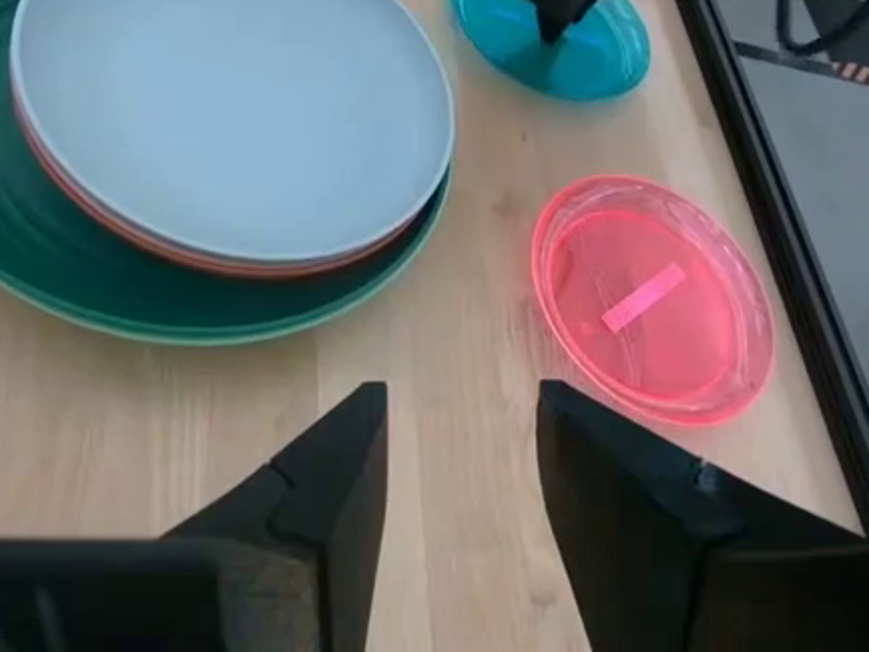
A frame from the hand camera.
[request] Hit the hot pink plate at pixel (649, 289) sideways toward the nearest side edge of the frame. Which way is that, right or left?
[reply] right
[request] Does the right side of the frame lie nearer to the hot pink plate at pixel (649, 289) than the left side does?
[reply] yes
